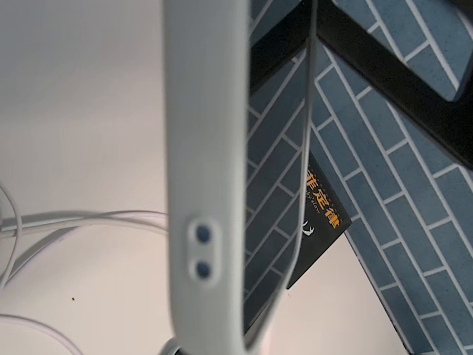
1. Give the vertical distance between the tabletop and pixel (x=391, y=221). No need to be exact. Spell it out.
Five centimetres.
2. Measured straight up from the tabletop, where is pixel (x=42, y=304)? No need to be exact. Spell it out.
Zero centimetres.
